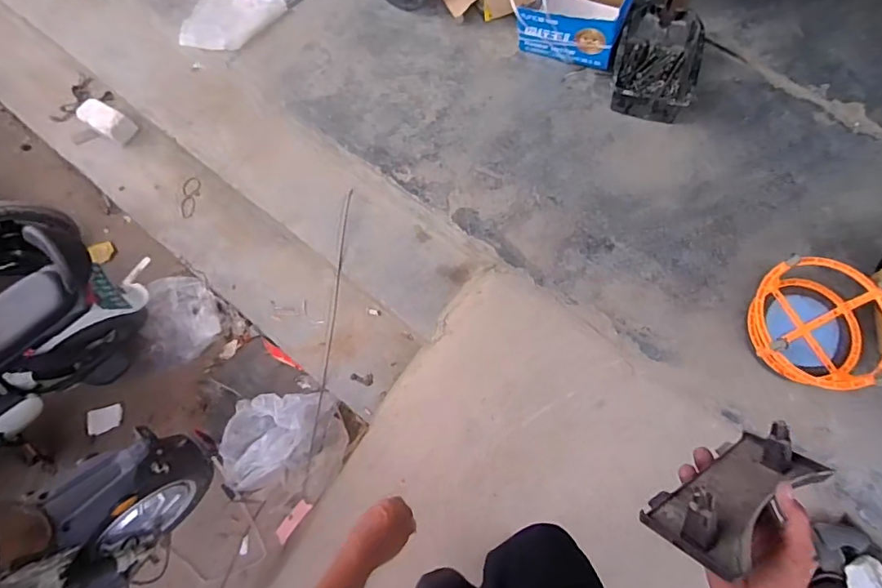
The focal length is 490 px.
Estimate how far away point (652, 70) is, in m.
1.448
